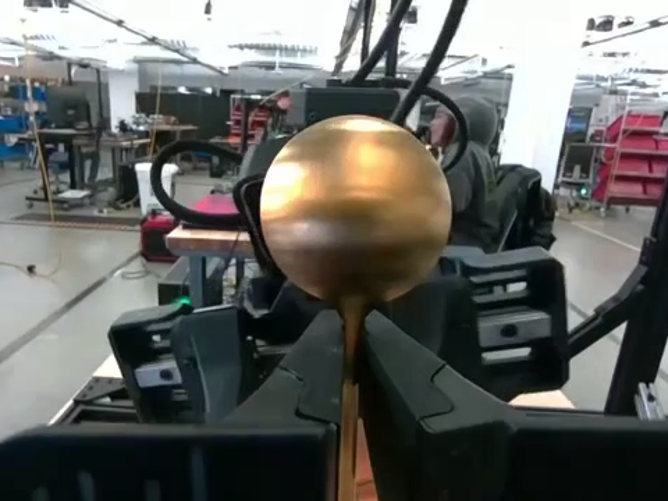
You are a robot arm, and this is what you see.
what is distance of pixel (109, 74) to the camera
Seen from the camera, pixel (109, 74) lies at a depth of 4.90 m.
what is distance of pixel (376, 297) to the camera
Seen from the camera, pixel (376, 297) lies at a depth of 0.09 m.
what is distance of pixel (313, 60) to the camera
Seen from the camera, pixel (313, 60) lies at a depth of 5.01 m.
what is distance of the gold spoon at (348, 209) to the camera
Seen from the camera, the gold spoon at (348, 209) lies at a depth of 0.08 m.
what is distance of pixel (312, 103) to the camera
Seen from the camera, pixel (312, 103) lies at a depth of 0.23 m.
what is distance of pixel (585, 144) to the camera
Seen from the camera, pixel (585, 144) lies at a depth of 5.30 m.
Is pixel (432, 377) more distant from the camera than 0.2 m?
No
